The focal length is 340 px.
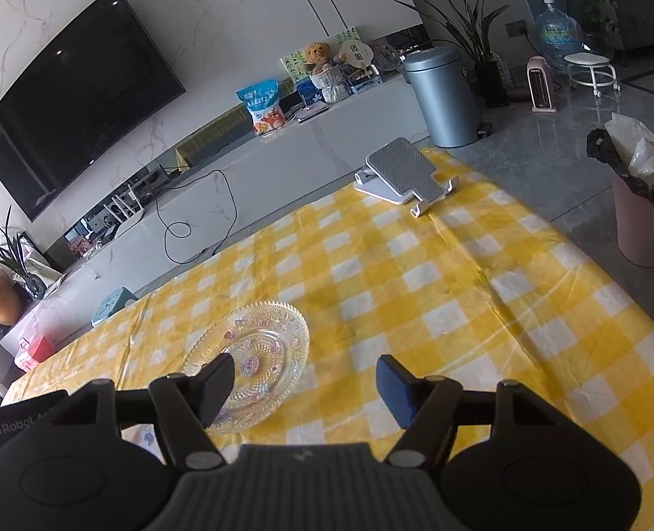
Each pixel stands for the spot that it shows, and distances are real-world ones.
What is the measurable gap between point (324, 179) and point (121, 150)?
102.2 cm

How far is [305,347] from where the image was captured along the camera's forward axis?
0.272 metres

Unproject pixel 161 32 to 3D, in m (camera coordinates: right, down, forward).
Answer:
(-0.723, -1.066, 1.164)

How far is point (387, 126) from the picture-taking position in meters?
1.376

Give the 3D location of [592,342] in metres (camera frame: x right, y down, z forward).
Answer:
(0.176, 0.048, 0.173)

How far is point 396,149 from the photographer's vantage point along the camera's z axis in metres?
0.379

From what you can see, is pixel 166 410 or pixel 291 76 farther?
pixel 291 76

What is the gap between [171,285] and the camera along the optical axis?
50.7 cm

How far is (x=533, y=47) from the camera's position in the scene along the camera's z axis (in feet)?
4.674

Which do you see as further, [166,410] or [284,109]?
[284,109]

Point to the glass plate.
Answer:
[249, 360]

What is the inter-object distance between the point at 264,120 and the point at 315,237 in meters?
1.227

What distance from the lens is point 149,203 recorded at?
151.0 centimetres

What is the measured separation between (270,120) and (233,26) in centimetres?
49.3

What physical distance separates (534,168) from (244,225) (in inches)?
47.09

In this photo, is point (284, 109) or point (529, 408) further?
point (284, 109)

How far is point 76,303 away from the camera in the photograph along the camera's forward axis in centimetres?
154.8

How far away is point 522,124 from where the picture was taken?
1.191 meters
